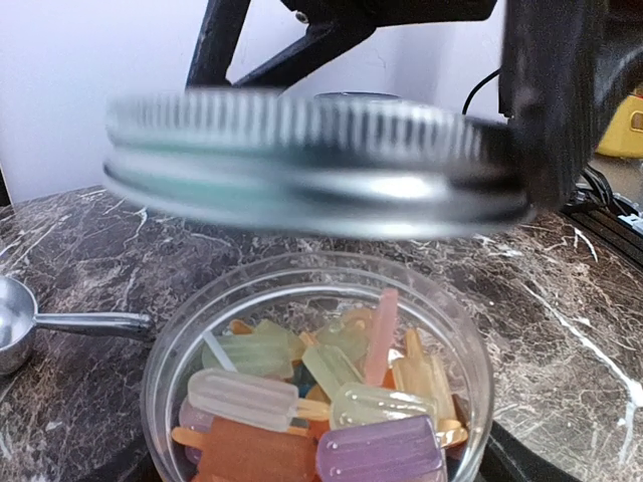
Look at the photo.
- Looking down the gripper's axis, how far ahead of the tips is the metal scoop at (21, 318)?
- 1.7 inches
- side-to-side offset of the metal scoop at (21, 318) from fingertips
- Left: 6.3 inches
